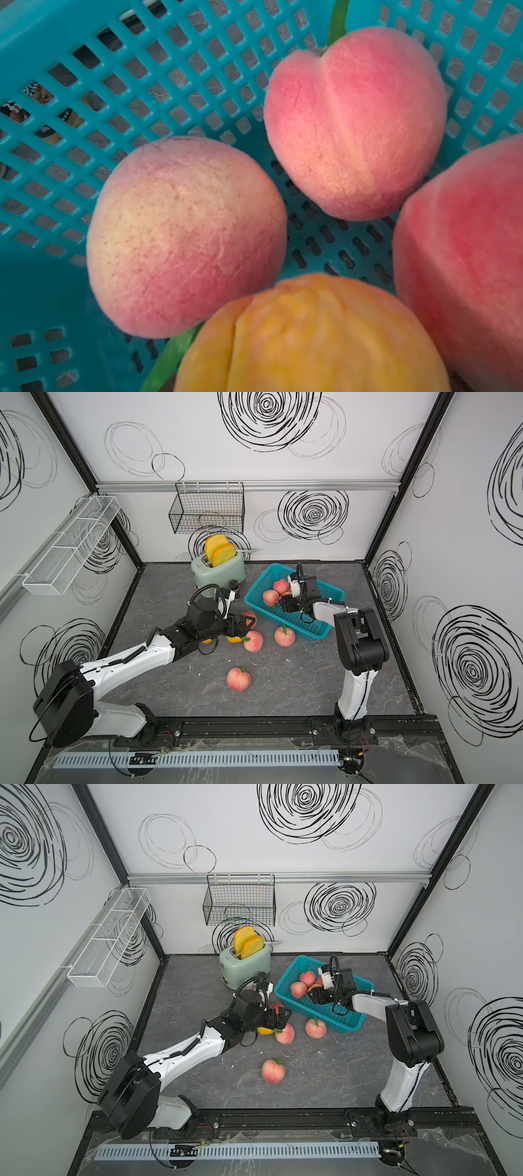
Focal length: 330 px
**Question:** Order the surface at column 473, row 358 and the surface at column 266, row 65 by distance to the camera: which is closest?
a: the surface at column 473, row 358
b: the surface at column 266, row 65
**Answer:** a

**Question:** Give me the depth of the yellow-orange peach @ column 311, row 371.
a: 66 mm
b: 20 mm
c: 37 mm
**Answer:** a

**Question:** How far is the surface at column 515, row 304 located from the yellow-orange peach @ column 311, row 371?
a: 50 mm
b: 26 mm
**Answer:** a

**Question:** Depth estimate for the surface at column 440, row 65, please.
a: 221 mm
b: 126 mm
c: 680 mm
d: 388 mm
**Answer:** b

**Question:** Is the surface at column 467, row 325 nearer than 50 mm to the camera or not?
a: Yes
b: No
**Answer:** b

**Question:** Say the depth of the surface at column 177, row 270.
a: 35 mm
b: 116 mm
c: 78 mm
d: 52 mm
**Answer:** b

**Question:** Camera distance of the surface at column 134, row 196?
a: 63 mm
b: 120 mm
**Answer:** b

